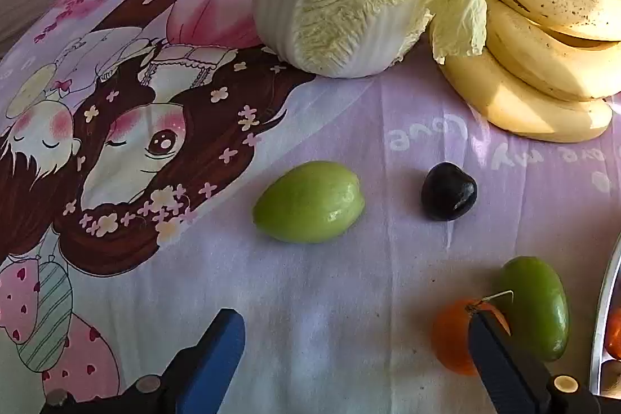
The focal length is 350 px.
Suppose the dark-green oval fruit near (539, 306) stays put and the pale-green pointed fruit near (307, 201) is blown away from it. Would the pale-green pointed fruit near (307, 201) drift to the right in the photo?
Answer:
no
If you tore the picture into two strips with a vertical tear separating the dark-green oval fruit near (539, 306) from the pale-green pointed fruit near (307, 201), which strip would the pale-green pointed fruit near (307, 201) be on, the right or left strip?
Answer:
left
